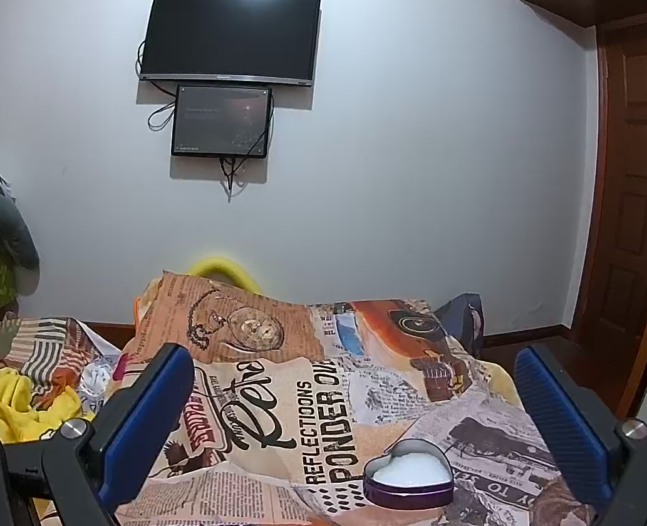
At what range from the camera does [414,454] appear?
425mm

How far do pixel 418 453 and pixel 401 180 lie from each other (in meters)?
1.43

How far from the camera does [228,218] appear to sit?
1592 mm

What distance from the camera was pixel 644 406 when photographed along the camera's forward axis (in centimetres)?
96.4

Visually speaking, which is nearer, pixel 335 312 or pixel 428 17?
pixel 335 312

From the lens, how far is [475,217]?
71.88 inches

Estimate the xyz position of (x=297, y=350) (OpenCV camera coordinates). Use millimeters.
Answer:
(-58, 187, 812)

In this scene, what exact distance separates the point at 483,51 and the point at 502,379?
1648 mm

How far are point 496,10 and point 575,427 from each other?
2205 mm

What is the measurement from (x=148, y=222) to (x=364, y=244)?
3.168ft

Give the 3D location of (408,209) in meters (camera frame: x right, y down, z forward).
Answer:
(0.393, -0.247, 1.740)

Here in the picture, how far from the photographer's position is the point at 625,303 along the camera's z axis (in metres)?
1.62

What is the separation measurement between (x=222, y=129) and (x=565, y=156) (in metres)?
1.87

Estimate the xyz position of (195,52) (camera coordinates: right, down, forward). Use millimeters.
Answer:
(-533, -834, 1325)

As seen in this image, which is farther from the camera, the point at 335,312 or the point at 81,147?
the point at 81,147

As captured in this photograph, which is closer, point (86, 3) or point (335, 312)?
point (335, 312)

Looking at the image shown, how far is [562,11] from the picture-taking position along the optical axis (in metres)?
1.57

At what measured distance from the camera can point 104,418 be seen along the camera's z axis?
0.08 m

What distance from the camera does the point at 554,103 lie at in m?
1.77

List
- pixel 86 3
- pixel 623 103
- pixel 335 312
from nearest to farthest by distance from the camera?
pixel 335 312 → pixel 86 3 → pixel 623 103

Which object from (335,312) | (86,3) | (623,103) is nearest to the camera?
(335,312)

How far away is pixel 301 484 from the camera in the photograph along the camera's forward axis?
394 millimetres

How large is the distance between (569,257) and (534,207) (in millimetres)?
474
